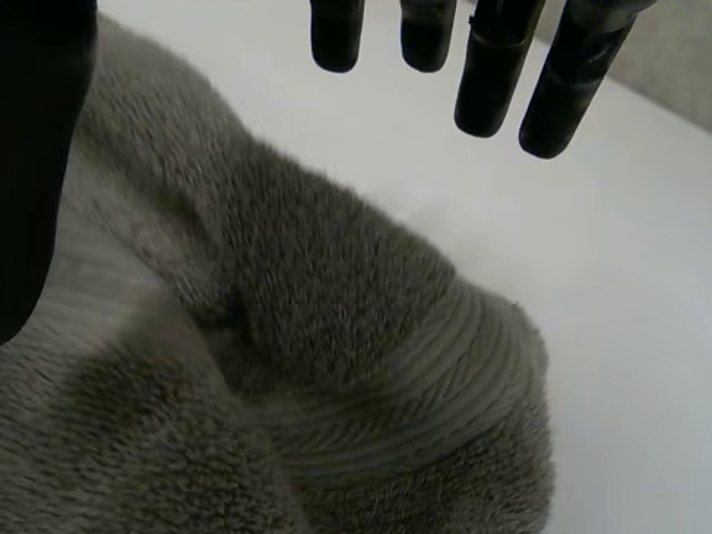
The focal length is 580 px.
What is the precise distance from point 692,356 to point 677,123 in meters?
0.262

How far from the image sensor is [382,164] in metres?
0.428

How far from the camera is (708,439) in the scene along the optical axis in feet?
1.219

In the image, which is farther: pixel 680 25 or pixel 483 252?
pixel 680 25

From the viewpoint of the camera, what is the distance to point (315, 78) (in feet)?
1.543

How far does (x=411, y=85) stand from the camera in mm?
490

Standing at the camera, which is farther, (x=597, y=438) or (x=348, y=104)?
(x=348, y=104)

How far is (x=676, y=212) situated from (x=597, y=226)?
8.7 cm

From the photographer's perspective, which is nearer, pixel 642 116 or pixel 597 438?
pixel 597 438

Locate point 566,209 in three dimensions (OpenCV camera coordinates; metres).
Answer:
(0.156, -0.042, 0.443)

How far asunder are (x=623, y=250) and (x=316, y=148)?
9.38 inches

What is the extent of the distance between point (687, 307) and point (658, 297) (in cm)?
2.3

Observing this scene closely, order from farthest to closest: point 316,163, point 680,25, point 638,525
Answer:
point 680,25
point 316,163
point 638,525

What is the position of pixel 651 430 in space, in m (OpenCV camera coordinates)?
(0.181, 0.101, 0.364)

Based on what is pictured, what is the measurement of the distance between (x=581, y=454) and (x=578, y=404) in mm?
31

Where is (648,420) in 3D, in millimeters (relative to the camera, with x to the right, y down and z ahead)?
(180, 95, 367)

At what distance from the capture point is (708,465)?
362 mm

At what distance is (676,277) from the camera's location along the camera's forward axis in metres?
0.441

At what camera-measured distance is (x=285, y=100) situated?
0.445 m

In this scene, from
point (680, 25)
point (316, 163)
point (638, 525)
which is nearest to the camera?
point (638, 525)

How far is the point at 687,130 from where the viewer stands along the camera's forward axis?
1.832 ft

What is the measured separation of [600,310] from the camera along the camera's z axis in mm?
403

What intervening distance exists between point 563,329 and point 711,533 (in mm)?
137
